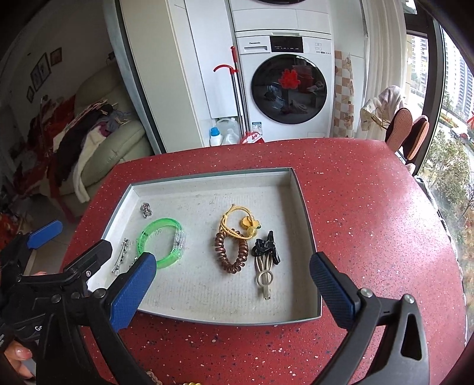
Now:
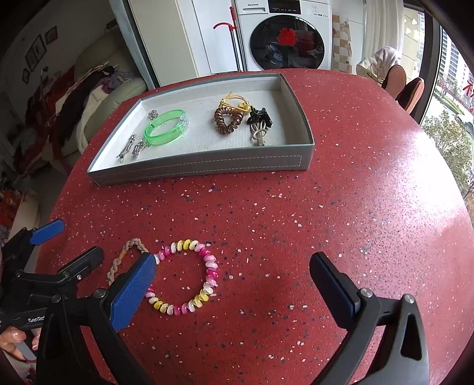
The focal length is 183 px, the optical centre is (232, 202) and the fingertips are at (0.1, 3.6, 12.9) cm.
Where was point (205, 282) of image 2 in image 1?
out of view
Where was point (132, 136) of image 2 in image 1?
[125, 241]
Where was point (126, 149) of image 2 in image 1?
[120, 259]
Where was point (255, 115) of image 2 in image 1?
[260, 250]
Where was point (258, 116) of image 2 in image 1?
[264, 250]
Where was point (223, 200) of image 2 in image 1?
[227, 352]
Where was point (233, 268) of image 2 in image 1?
out of view
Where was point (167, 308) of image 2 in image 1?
out of view
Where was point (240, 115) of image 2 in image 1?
[244, 245]
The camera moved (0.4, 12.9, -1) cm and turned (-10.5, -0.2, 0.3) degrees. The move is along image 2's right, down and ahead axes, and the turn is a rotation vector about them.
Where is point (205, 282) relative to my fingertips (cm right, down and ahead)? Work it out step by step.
Same point in image 1: out of view, so can't triangulate
Estimated depth ≈ 13.2 cm
Right of the camera ≈ -2.1 cm
Down from the camera ≈ 6.3 cm
Offset = (right, down, depth) - fingertips = (-2.1, 6.3, 13.2) - (0.1, 3.6, 12.9) = (-2.2, 2.7, 0.3) cm
If I closed now, would that point be between the fingertips? no
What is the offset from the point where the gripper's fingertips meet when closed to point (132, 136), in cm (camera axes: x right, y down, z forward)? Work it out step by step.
Same point in image 1: (125, 241)
Lens distortion: too large to triangulate
Estimated depth ≈ 26.3 cm
Right of the camera ≈ -17.0 cm
Down from the camera ≈ -11.2 cm
Offset = (right, down, depth) - fingertips = (-17.0, -11.2, 26.3) - (0.1, 3.6, 12.9) = (-17.1, -14.8, 13.4) cm
If I closed now, would that point be between the fingertips? no
